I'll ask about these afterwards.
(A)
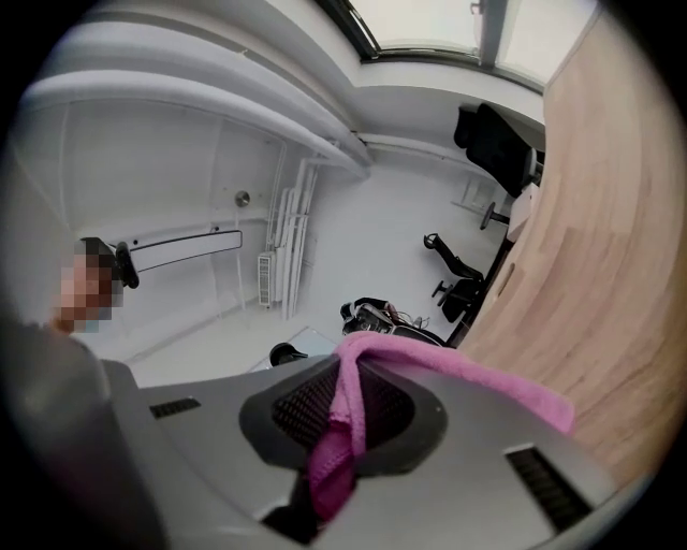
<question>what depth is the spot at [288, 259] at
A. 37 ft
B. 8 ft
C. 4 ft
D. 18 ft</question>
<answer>B</answer>
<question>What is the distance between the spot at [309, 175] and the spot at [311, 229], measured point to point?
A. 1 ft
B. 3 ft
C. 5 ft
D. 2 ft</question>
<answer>B</answer>
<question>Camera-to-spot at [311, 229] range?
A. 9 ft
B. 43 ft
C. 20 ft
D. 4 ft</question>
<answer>A</answer>
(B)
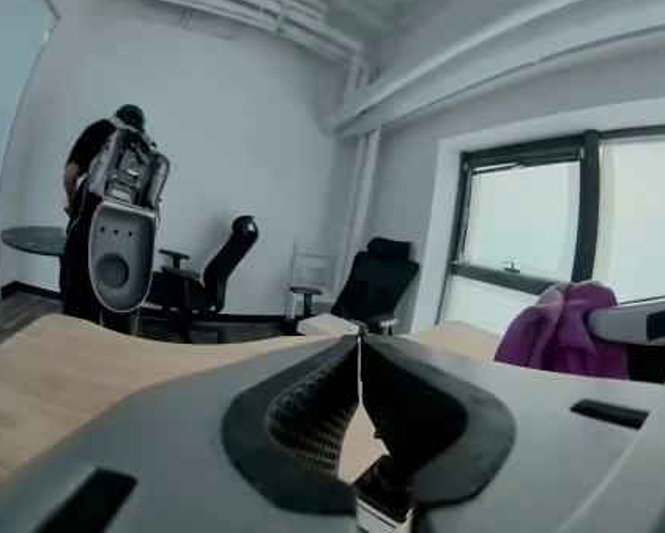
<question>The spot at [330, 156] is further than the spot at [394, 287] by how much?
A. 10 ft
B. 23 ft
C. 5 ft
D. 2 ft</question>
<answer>D</answer>
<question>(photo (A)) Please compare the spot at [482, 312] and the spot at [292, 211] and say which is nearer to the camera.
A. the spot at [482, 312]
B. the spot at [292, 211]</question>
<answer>A</answer>
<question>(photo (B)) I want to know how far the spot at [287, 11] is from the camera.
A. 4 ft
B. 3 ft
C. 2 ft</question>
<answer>A</answer>
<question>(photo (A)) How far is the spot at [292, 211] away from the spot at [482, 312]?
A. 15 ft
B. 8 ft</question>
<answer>B</answer>
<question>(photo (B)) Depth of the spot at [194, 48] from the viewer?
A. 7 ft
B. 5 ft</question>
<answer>B</answer>
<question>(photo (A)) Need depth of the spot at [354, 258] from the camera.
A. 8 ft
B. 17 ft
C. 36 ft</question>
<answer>A</answer>
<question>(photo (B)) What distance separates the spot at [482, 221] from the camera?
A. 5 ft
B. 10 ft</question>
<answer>A</answer>
